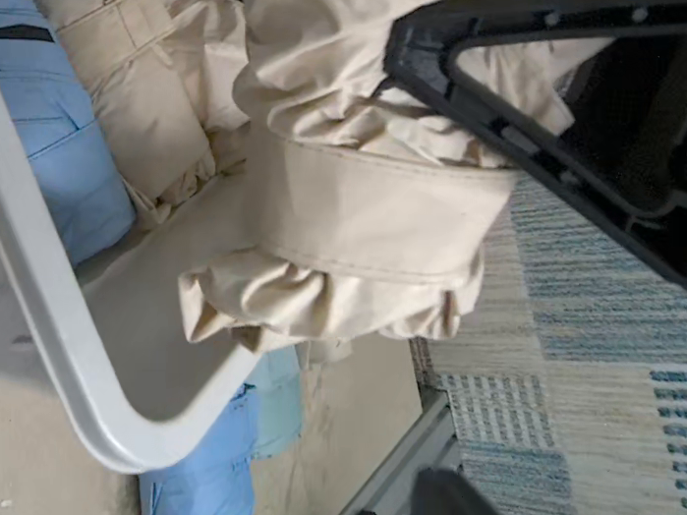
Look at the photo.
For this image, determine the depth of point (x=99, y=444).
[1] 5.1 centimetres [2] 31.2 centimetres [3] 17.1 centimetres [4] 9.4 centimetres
3

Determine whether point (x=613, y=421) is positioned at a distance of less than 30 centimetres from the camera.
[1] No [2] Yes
1

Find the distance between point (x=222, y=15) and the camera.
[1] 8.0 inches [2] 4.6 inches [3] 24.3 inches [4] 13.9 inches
4

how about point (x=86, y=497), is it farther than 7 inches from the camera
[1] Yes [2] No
1

